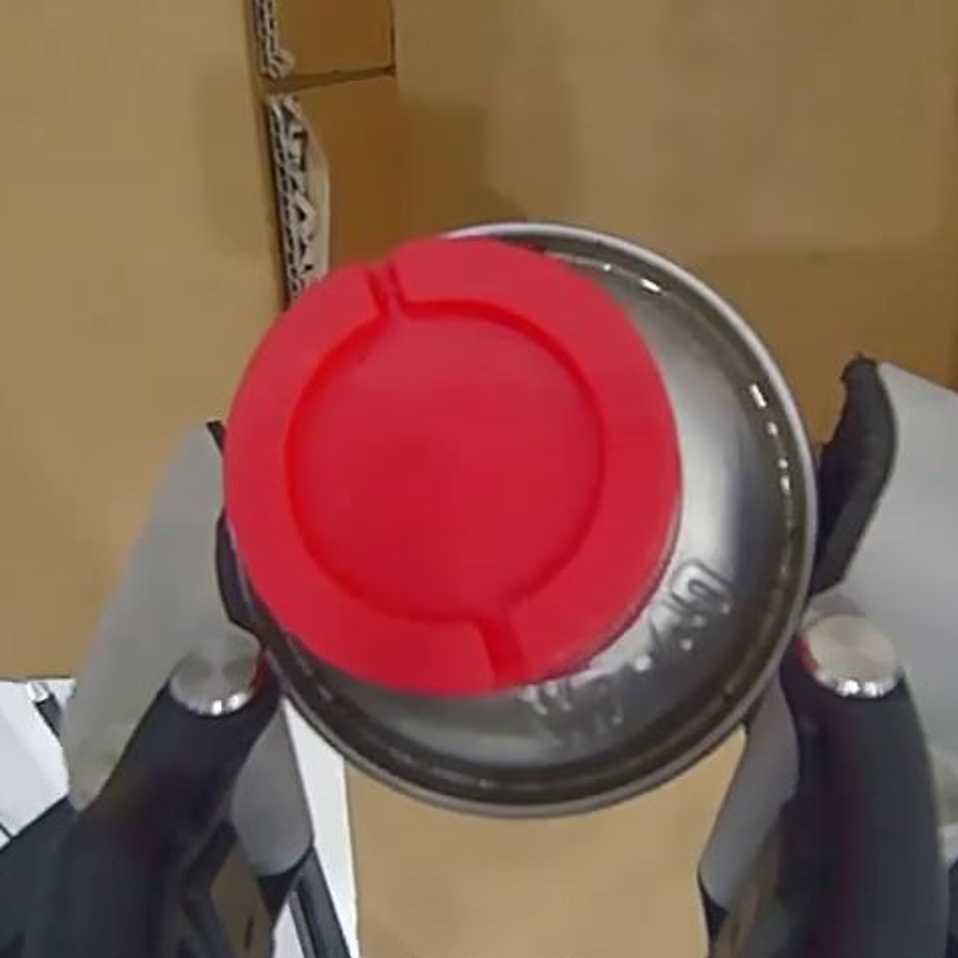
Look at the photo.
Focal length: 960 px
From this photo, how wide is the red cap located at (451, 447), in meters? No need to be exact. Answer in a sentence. Measured across, the red cap located at (451, 447) comes to 0.04 m.
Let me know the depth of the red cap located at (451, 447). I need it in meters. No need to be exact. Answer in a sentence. From the viewpoint of this photo, the red cap located at (451, 447) is 0.08 m away.
